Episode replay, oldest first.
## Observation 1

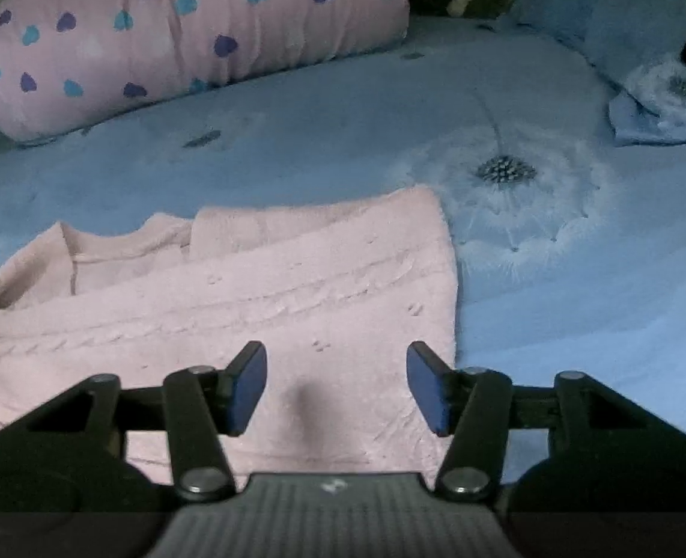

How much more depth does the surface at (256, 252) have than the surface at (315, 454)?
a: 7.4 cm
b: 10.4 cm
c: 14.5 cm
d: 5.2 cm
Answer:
b
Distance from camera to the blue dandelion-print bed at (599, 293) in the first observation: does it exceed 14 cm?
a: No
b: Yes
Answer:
b
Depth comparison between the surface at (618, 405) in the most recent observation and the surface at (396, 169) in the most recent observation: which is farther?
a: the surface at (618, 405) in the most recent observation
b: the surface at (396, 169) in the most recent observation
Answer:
b
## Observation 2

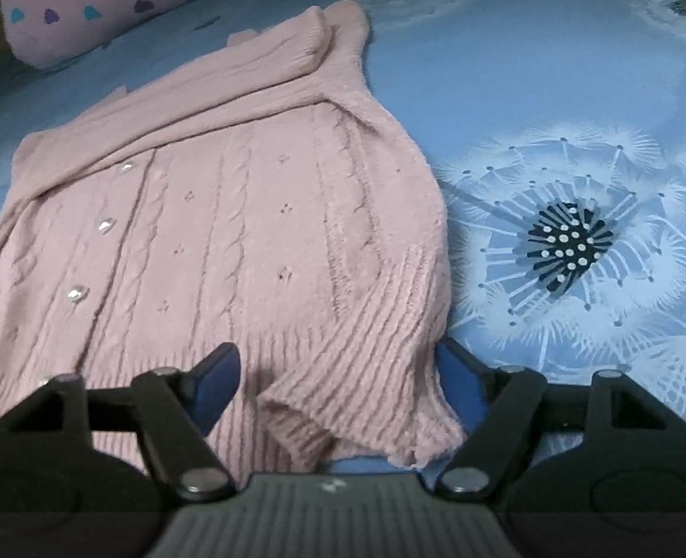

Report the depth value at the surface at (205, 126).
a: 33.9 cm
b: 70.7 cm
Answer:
a
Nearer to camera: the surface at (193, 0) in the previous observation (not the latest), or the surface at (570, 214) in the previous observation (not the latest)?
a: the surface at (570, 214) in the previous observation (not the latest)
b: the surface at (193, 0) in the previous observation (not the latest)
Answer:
a
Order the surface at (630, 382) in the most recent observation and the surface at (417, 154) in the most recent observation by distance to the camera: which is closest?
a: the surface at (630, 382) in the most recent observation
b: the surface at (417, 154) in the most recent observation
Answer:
a
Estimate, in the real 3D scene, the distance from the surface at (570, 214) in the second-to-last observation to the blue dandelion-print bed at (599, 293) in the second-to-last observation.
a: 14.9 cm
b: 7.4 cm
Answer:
b
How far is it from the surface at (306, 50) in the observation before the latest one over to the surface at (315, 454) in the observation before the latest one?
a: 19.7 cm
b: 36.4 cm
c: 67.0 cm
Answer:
c
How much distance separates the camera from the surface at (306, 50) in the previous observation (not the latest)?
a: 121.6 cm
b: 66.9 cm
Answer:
b
